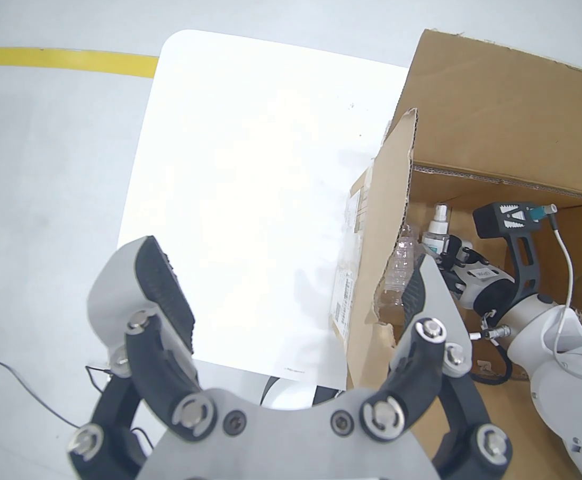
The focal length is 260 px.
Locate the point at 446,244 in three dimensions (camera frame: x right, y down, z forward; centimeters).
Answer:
(24.1, 0.7, 38.6)

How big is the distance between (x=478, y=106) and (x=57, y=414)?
174.2 centimetres

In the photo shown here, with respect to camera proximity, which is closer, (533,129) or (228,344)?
(533,129)

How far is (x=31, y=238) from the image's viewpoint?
1085 millimetres

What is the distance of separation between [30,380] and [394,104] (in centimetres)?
174.7

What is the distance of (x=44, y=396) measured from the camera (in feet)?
3.45

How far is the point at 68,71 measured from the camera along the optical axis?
1.10 meters

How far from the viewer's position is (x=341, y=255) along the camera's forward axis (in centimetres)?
44.1

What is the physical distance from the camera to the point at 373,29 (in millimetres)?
1080

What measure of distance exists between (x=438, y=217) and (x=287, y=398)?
65.9 centimetres

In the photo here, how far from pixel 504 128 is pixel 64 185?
1.50 meters

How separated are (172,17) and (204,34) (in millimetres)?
962

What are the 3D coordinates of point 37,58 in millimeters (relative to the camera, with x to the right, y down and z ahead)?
(-1210, -867, 1101)

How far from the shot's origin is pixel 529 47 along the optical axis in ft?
3.49

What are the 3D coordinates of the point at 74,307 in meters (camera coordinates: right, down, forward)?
(-0.951, 0.294, 1.070)

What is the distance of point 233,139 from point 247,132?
27 mm

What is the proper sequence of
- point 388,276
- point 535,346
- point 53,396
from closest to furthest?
point 535,346 → point 388,276 → point 53,396

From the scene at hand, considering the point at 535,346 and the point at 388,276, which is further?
the point at 388,276

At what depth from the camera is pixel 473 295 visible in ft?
1.02

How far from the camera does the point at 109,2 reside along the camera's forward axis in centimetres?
109.8

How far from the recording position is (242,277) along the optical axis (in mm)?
449

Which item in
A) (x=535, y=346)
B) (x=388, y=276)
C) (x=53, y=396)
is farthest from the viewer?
(x=53, y=396)
